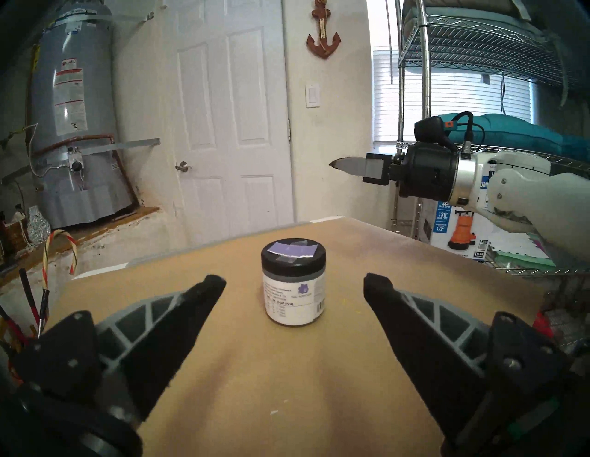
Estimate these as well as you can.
viewer distance to the spot at (x=115, y=56): 122.4 centimetres
deeper object, the lilac rectangle swatch @ (x=291, y=249) vs the spot at (x=255, y=215): the spot at (x=255, y=215)
relative depth the spot at (x=89, y=160) wrt the spot at (x=100, y=295): 79.6 centimetres
distance from camera to the spot at (x=207, y=336): 23.3 centimetres
the spot at (x=207, y=343) camera range: 22.3 centimetres
distance camera to the spot at (x=316, y=419): 15.1 centimetres
